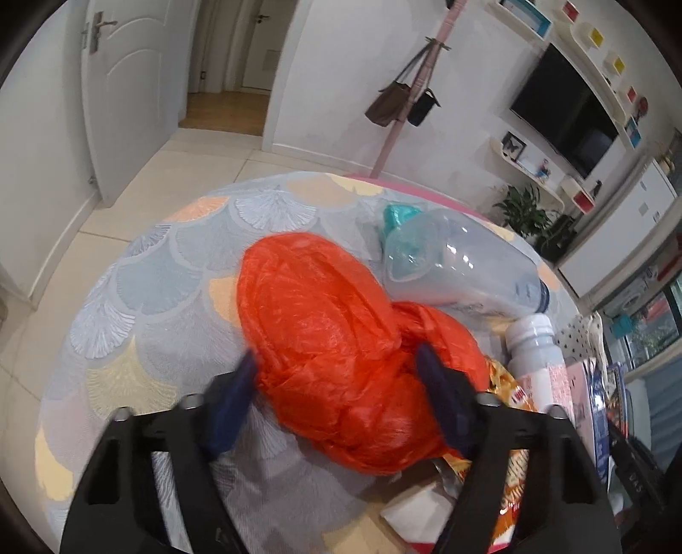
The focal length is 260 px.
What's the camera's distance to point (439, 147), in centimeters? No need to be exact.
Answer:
145 centimeters
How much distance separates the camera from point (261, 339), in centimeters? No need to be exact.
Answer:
11 centimeters
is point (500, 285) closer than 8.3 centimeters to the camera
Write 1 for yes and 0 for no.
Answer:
0
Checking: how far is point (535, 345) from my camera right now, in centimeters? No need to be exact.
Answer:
14 centimeters
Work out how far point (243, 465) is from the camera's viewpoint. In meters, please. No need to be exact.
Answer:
0.09 meters
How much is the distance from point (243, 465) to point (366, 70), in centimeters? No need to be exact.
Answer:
159 centimeters
